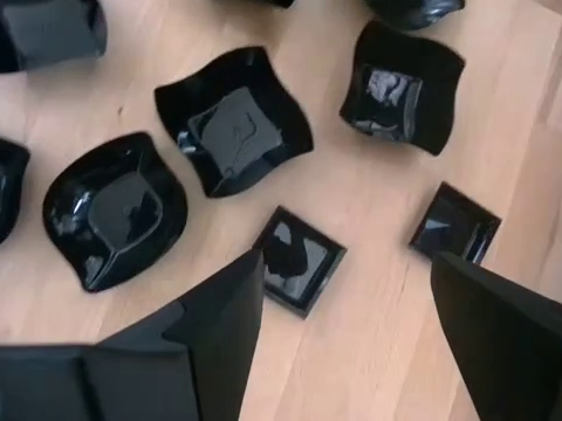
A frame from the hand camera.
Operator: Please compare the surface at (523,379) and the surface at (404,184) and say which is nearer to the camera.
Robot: the surface at (523,379)
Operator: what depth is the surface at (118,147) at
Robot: 26.9 cm
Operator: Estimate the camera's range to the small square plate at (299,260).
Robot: 29.3 cm
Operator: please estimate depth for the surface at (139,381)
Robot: 4.5 cm
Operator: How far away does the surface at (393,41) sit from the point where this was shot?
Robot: 28.9 cm
